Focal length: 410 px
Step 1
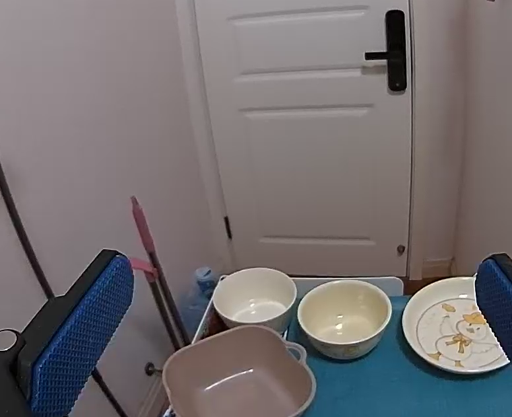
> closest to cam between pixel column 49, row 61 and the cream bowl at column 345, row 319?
the cream bowl at column 345, row 319
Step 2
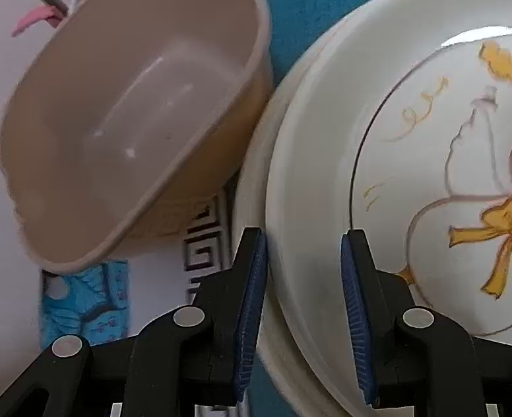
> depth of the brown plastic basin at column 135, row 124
10.0 inches
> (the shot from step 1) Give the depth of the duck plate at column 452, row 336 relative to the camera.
19.9 inches
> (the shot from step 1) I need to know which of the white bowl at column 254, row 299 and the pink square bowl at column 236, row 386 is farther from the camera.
the white bowl
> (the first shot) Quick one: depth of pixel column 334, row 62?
49.2 inches
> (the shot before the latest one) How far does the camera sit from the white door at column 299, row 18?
47.5 inches
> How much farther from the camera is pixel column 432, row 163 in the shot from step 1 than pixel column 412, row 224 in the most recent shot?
46.3 inches
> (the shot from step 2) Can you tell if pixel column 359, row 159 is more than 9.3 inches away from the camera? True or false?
false
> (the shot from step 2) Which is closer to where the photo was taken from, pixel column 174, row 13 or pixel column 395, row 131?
pixel column 395, row 131
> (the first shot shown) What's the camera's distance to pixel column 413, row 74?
47.2 inches
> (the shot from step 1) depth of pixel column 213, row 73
53.7 inches
